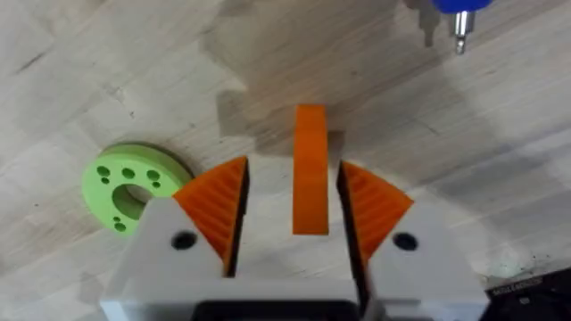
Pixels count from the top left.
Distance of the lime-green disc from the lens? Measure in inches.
10.0 inches
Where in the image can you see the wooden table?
(108, 61)
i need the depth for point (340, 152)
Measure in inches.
10.0 inches
